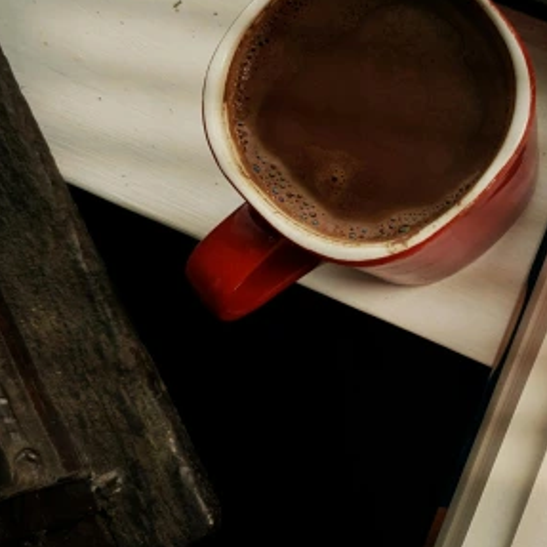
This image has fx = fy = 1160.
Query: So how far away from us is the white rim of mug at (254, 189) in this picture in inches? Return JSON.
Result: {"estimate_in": 11.4}
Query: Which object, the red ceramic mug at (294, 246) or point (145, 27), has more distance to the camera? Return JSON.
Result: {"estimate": "point (145, 27)"}
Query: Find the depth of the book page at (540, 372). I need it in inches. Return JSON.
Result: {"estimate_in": 13.5}
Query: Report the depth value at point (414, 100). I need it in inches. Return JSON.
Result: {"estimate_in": 12.5}
